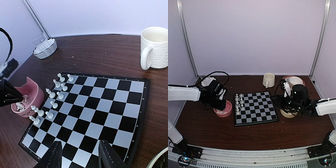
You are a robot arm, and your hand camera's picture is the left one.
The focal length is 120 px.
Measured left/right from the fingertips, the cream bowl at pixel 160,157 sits 14.1 cm right.
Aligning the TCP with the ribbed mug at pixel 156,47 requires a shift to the right.
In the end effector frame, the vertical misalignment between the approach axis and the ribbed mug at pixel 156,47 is 7.2 cm up.
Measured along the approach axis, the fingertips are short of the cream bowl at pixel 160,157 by 1.7 cm.
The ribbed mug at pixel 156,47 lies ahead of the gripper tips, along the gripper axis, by 18.9 cm.
